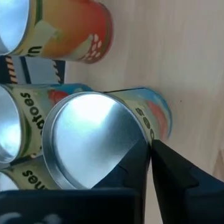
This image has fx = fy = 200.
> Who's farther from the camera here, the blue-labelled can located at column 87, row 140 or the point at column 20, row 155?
The point at column 20, row 155.
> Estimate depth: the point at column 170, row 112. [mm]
Approximately 190 mm.
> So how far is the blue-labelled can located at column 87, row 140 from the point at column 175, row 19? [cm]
Approximately 13.4 cm.
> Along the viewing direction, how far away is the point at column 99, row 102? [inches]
Approximately 4.9 in.
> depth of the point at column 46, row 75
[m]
Approximately 1.771 m.
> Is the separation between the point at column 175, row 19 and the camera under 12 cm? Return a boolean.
False
